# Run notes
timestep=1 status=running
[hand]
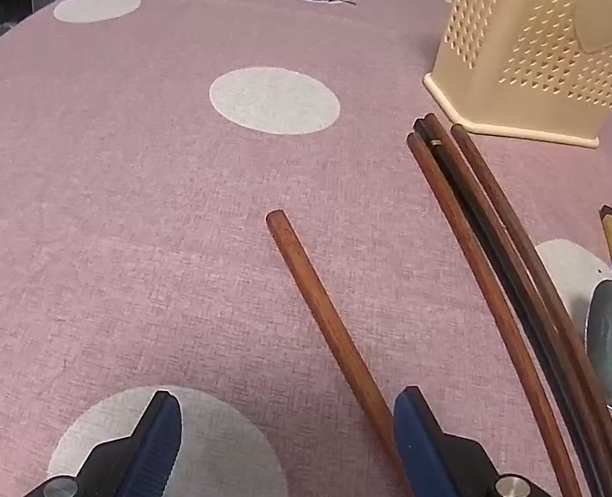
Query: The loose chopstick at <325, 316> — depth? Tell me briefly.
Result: Close to 16.0 centimetres.
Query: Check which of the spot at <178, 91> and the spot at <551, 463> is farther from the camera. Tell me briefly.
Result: Looks like the spot at <178, 91>.
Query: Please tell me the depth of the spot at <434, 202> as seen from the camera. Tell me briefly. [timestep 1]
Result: About 21.4 centimetres from the camera.
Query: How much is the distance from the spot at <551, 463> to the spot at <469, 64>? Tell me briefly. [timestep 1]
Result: It's about 21.0 centimetres.
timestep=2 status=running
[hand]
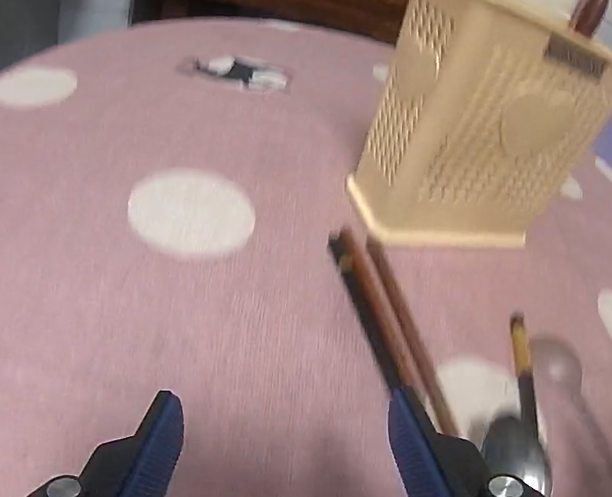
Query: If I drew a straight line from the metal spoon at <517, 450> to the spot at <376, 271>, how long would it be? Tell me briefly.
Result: About 12.5 centimetres.
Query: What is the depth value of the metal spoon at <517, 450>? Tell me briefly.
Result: It's 17.2 centimetres away.
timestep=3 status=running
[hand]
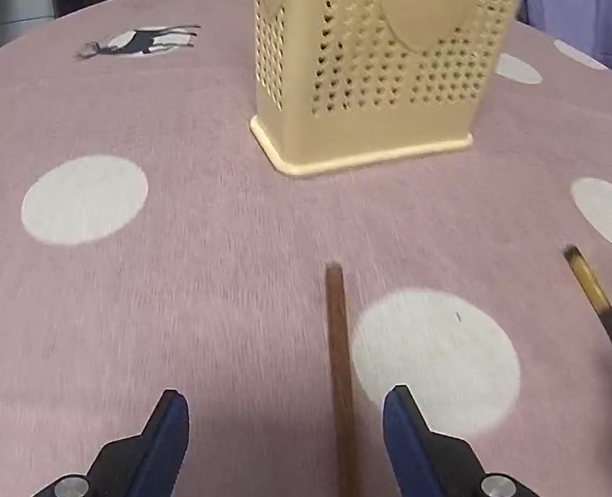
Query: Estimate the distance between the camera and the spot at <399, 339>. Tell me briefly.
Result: It's 18.6 centimetres away.
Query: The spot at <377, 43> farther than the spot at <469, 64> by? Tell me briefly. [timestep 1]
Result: Just about 7.8 centimetres.
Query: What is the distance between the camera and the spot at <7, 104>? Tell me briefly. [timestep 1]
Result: Somewhere near 21.7 centimetres.
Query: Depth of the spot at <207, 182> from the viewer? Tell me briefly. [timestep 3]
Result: Close to 24.1 centimetres.
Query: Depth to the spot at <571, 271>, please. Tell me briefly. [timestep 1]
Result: Depth: 20.2 centimetres.
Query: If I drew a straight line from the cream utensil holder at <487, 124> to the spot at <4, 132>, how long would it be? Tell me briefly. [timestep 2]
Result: Around 30.0 centimetres.
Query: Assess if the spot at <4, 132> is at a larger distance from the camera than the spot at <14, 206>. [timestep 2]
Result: Yes
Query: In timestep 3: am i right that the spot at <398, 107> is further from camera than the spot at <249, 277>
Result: Yes
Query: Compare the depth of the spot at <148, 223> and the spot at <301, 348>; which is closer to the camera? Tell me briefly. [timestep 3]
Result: The closer one is the spot at <301, 348>.
